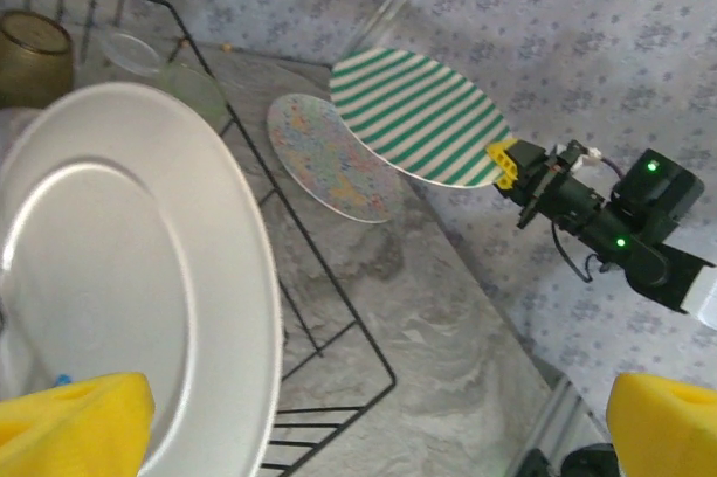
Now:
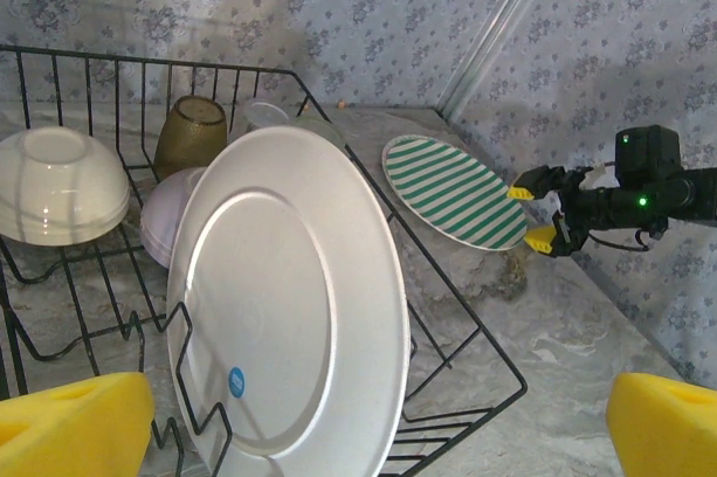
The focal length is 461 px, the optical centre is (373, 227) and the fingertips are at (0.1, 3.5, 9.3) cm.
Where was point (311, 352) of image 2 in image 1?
[163, 369]
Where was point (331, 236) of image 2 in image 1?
[196, 236]
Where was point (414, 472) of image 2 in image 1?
out of view
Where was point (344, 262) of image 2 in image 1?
[209, 270]
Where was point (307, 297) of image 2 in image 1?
[161, 303]
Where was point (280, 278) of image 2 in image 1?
[128, 276]
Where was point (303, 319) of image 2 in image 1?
[155, 328]
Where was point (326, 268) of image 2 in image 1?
[188, 274]
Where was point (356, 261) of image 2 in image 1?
[223, 271]
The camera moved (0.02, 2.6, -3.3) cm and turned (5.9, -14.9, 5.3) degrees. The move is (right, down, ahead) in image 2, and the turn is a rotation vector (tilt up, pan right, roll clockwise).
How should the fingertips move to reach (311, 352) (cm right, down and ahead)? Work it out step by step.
Match in image 1: (163, 369)
Lens distortion: small
Without the rotation = (163, 369) rotated by (-5.9, 14.9, -5.3) degrees = (305, 423)
Parallax in y = 423 - 352 = 71 px
Pixels from centre = 423 - 227 = 196 px
Depth = (focal length * move down - pixels from centre * move ahead) / parallax = (461 * 2.6 - 196 * (-3.3)) / 71 = (1198.6 - (-646.8)) / 71 = 1845.4 / 71 = 26.0 cm
Right of the camera = (x - centre x) * depth / focal length = (311 - 373) * 26.0 / 461 = -3.5 cm
Down from the camera = (y - centre y) * depth / focal length = (352 - 227) * 26.0 / 461 = 7.0 cm
Offset = (right, down, depth) - fingertips = (-3.5, 7.0, 26.0) - (0.1, 3.5, 9.3) = (-3.6, 3.5, 16.7) cm
Would the fingertips close on that exact spot? no
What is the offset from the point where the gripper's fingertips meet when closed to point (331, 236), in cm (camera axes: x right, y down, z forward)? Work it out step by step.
Match in image 1: (196, 236)
Lens distortion: small
Without the rotation = (196, 236) rotated by (-5.9, 14.9, -5.3) degrees = (326, 292)
Parallax in y = 292 - 236 = 56 px
Pixels from centre = 292 - 227 = 65 px
Depth = (focal length * move down - pixels from centre * move ahead) / parallax = (461 * 2.6 - 65 * (-3.3)) / 56 = (1198.6 - (-214.5)) / 56 = 1413.1 / 56 = 25.2 cm
Right of the camera = (x - centre x) * depth / focal length = (331 - 373) * 25.2 / 461 = -2.3 cm
Down from the camera = (y - centre y) * depth / focal length = (236 - 227) * 25.2 / 461 = 0.5 cm
Offset = (right, down, depth) - fingertips = (-2.3, 0.5, 25.2) - (0.1, 3.5, 9.3) = (-2.4, -3.0, 15.9) cm
Would the fingertips close on that exact spot? no
